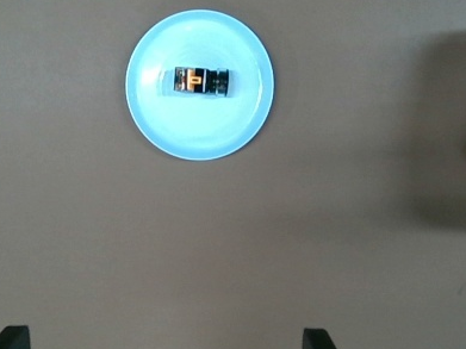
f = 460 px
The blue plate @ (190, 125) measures 18 centimeters across.
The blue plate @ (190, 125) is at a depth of 60 centimeters.
